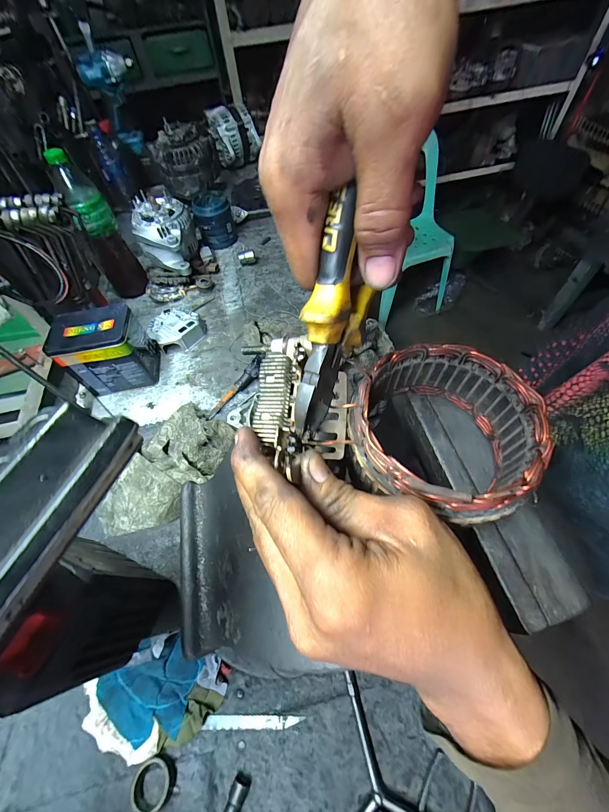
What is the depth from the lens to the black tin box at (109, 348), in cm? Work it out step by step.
Edge pixels: (43, 350), (160, 350)
Actual size across the line of sight ≈ 21.4 cm
Size in pixels = 160 − 43 = 117 px
Focal length ≈ 300 px
Depth = focal length × actual size ÷ size in pixels = 300 × 21.4 ÷ 117 = 54.9 cm
